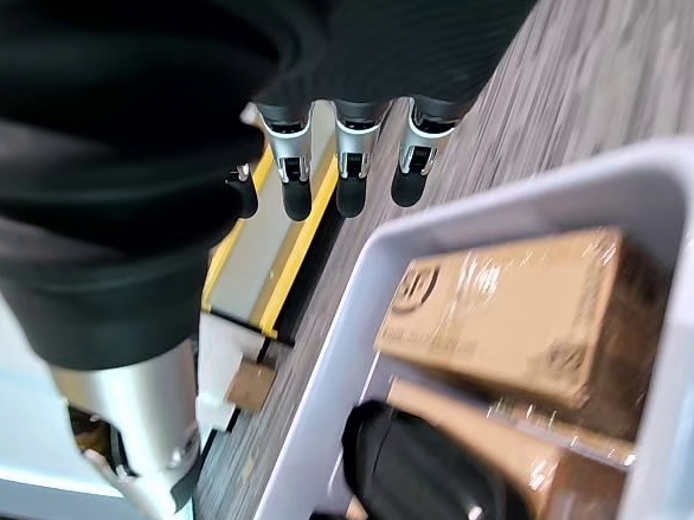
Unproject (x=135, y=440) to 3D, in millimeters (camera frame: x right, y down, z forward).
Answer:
(-43, 36, 73)

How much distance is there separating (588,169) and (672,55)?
0.719 metres

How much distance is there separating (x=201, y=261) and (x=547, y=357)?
258 mm

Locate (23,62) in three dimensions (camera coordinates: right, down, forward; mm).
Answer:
(-35, -21, 40)

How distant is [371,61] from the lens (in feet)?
0.249

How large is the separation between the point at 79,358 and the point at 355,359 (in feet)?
1.301

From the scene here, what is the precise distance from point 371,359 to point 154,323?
0.400 meters

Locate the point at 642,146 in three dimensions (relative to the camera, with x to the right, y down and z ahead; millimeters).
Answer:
(166, -64, 219)

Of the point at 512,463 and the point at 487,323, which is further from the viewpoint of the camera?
the point at 487,323

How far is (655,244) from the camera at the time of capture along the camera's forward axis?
9.93 inches

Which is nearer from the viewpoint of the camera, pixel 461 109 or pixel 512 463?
pixel 461 109

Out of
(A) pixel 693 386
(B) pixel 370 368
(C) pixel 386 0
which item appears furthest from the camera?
(B) pixel 370 368

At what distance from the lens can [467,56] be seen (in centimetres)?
7.9

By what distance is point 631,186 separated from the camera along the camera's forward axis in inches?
8.98

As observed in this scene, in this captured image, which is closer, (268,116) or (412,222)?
(268,116)

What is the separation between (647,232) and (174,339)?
0.291m

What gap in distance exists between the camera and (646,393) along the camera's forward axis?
24.8 centimetres

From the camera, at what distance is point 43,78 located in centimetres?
4.1

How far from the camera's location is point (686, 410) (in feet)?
0.507

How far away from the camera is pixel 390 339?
1.334 feet

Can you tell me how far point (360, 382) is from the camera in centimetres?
43.6

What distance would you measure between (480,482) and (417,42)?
0.926ft

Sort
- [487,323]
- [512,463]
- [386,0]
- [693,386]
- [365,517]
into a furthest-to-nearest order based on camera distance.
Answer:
[365,517]
[487,323]
[512,463]
[693,386]
[386,0]
